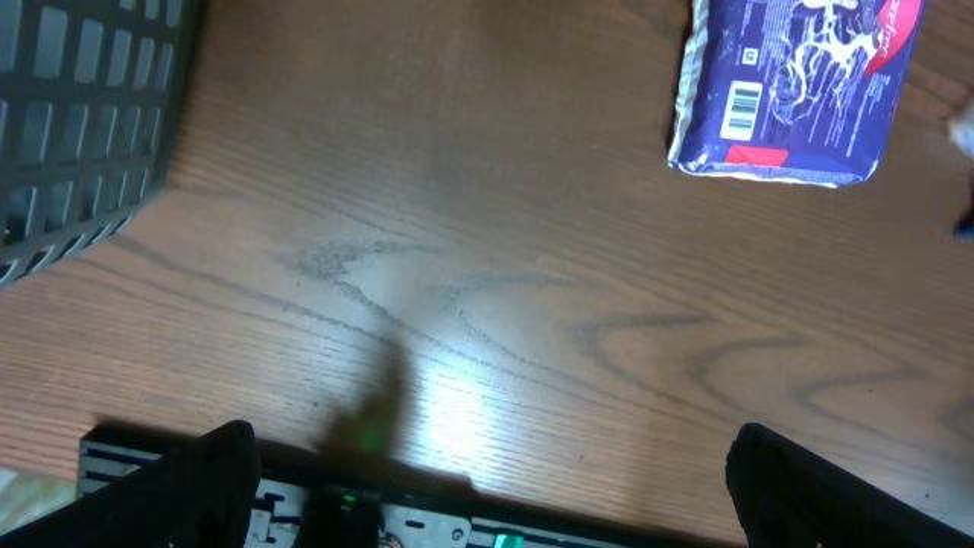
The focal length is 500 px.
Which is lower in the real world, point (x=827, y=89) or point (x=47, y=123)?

Point (x=827, y=89).

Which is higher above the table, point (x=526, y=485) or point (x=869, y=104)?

Point (x=869, y=104).

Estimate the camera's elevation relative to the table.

36 centimetres.

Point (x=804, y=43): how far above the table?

5 centimetres.

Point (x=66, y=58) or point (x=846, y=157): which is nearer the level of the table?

Point (x=846, y=157).

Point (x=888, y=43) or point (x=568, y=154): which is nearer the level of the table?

Point (x=568, y=154).

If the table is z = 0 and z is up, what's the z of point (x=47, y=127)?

13 centimetres.

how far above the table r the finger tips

27 centimetres.

